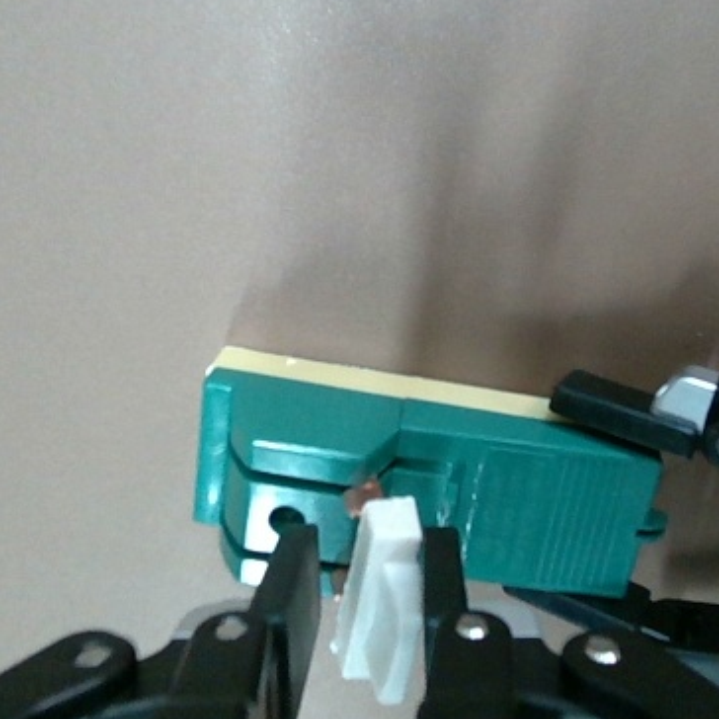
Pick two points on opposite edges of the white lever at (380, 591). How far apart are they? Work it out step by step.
Actual size ~ 3.7 cm
Edge pixels: (373, 689), (388, 498)
Size in pixels = sqrt((388 - 373)**2 + (689 - 498)**2) = 192 px
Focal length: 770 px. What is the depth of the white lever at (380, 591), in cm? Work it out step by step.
Depth = focal length * actual size / size in pixels = 770 * 3.7 / 192 = 14.8 cm
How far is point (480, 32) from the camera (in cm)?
19.1
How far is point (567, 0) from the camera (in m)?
0.188
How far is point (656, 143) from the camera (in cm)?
19.6
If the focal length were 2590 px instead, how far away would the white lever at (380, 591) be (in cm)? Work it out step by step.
Depth = focal length * actual size / size in pixels = 2590 * 3.7 / 192 = 49.9 cm
